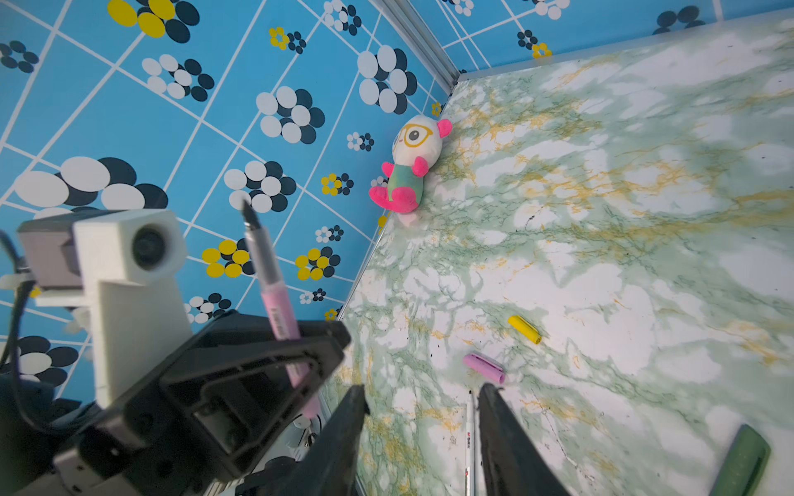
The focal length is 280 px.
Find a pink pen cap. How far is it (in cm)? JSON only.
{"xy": [478, 364], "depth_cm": 35.5}
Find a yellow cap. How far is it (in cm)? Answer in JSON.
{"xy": [517, 321], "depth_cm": 34.1}
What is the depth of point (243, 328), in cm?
16.5
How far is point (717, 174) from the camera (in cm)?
26.9
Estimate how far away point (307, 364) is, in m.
0.152
